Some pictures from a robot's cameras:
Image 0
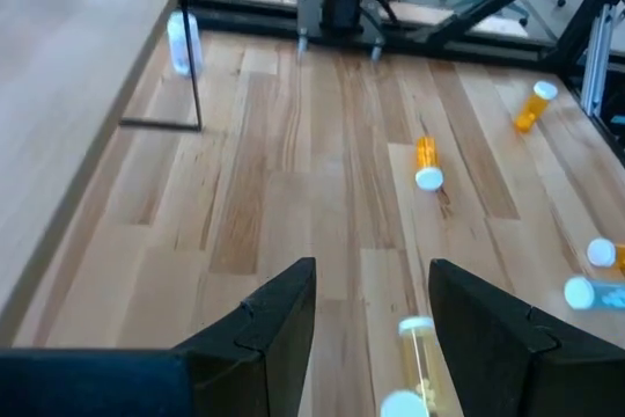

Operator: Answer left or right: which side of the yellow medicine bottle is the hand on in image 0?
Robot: left
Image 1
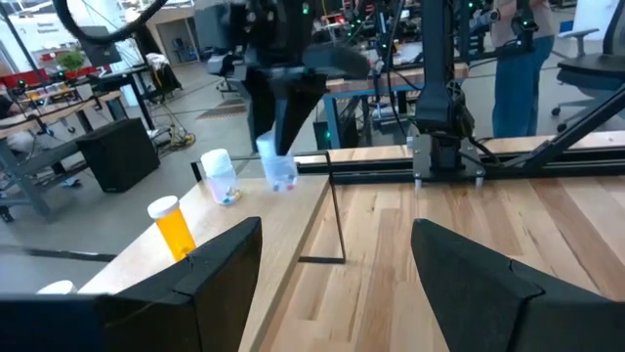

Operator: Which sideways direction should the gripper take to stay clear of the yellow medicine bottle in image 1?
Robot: right
